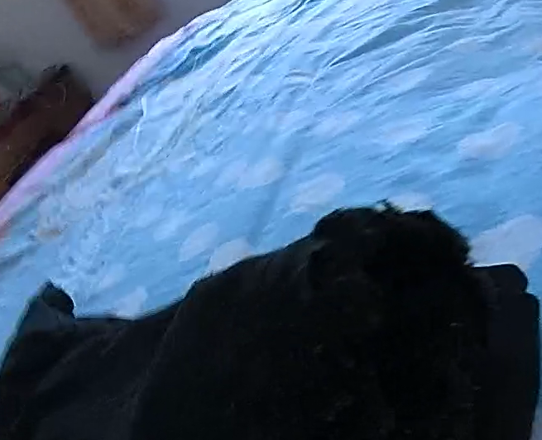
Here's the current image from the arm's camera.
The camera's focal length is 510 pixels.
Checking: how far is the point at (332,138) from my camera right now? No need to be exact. 30 cm
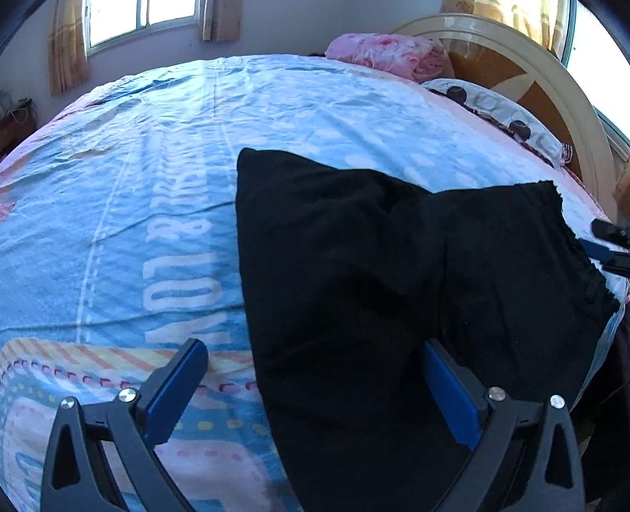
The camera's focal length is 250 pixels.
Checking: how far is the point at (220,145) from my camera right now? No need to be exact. 24 cm
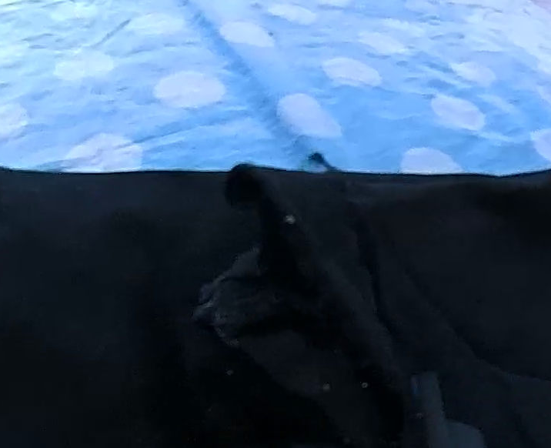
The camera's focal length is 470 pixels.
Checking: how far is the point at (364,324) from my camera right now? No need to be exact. 10 cm
